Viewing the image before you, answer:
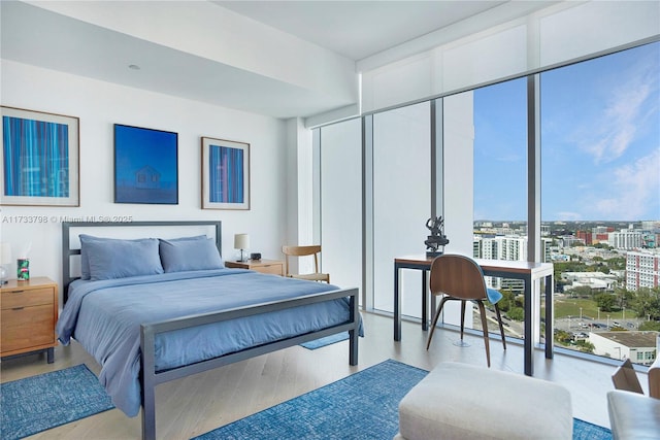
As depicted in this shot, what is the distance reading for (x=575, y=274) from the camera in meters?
3.34

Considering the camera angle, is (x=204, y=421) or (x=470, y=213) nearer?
(x=204, y=421)

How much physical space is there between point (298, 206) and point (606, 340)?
3736 millimetres

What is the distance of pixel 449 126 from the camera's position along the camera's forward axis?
13.6ft

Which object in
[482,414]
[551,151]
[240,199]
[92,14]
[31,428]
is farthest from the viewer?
[240,199]

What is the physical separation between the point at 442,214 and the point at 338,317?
1843 millimetres

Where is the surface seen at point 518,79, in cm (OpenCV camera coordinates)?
(173, -129, 360)

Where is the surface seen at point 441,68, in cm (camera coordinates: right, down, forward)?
(114, -154, 396)

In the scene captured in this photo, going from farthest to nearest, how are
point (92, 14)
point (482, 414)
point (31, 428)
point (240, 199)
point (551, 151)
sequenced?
point (240, 199) → point (551, 151) → point (92, 14) → point (31, 428) → point (482, 414)

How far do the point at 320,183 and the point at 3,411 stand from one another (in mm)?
4128

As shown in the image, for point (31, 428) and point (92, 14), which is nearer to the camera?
point (31, 428)

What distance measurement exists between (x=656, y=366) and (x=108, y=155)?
4.50 m

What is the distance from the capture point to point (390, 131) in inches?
187

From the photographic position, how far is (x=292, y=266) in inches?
218

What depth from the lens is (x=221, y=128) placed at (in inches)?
195

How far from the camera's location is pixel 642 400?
1.33 metres

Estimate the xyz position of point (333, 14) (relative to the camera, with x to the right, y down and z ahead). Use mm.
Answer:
(34, -1929, 3670)

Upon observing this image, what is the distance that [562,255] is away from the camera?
11.2 feet

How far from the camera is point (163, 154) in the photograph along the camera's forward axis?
439cm

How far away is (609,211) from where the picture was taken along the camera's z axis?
10.4ft

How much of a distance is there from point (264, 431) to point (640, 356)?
2.94 meters

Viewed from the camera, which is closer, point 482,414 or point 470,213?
point 482,414

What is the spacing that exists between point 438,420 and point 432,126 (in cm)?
330
